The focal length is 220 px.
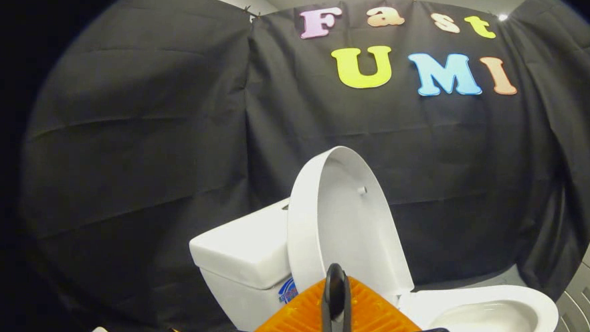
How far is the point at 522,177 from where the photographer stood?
654 millimetres

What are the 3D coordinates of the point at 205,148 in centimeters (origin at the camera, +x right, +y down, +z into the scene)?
(-40.1, -9.4, 92.4)

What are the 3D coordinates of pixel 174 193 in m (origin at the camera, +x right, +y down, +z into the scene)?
(-0.495, 0.109, 0.793)

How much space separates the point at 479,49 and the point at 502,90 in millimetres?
312

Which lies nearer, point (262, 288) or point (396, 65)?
point (262, 288)

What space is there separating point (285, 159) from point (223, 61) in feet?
2.306

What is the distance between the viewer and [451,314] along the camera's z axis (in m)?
0.276

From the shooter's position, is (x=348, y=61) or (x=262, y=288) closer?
(x=262, y=288)

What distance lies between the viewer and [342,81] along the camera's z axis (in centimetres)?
98.0

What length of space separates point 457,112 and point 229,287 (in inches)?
43.56

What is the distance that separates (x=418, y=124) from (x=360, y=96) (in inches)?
11.93

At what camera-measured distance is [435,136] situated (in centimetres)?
82.8

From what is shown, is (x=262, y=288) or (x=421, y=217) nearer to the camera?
(x=262, y=288)

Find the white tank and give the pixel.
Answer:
(243, 254)

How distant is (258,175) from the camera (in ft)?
3.475

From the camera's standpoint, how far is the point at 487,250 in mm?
713

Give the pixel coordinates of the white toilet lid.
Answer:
[343,221]

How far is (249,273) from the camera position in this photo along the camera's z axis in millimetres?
185

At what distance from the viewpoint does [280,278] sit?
0.629 feet
